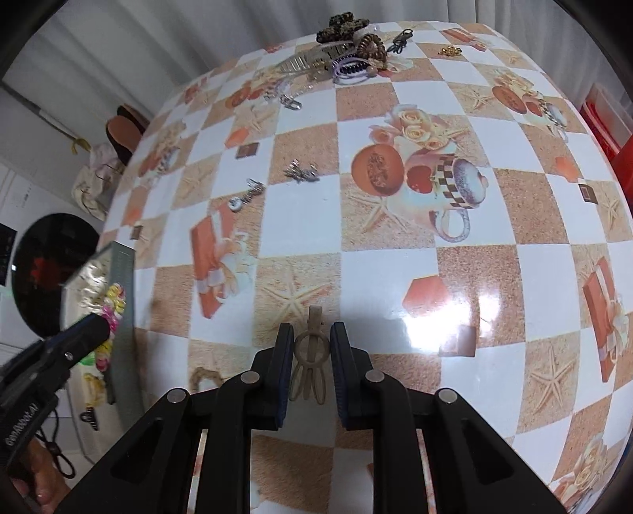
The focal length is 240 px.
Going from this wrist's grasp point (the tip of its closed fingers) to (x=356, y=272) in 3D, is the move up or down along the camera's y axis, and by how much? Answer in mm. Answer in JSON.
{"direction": "up", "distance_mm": 35}

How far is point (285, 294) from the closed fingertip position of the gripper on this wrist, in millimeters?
47

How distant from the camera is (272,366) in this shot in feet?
0.283

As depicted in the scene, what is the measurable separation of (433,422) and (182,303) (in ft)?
0.678

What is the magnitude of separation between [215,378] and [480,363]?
0.189 metres

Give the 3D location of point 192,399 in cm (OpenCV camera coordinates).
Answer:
(-4.1, 4.5, 6.9)

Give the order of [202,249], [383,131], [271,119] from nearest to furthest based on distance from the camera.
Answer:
1. [383,131]
2. [202,249]
3. [271,119]

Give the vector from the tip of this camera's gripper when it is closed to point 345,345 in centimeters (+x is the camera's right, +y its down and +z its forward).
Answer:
(1.4, -0.4, -2.9)

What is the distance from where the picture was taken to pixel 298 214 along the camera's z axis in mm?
183

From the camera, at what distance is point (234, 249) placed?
19.3 cm

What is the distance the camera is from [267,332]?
16.5 centimetres

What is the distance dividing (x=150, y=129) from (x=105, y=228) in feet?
0.727

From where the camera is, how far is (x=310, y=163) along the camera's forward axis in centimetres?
19.4

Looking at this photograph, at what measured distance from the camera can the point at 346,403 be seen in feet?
0.231

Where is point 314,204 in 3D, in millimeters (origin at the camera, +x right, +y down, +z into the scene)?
(3, -50, 181)

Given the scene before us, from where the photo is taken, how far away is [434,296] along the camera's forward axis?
137 millimetres

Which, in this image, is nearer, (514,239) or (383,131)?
(514,239)

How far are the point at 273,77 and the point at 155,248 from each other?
0.919 ft

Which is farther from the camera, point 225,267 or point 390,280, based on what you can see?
point 225,267

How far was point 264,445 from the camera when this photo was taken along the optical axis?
142mm

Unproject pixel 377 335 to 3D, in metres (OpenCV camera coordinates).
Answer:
(0.042, 0.040, 0.142)

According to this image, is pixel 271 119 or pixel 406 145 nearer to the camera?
pixel 406 145

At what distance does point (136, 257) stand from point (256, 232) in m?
0.176

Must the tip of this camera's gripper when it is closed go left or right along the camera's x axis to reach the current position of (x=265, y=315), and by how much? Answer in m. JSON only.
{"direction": "left", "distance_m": 0.032}

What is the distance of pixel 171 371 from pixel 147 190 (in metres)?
0.246

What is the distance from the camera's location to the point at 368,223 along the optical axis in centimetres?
16.3

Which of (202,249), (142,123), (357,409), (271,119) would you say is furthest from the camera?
(142,123)
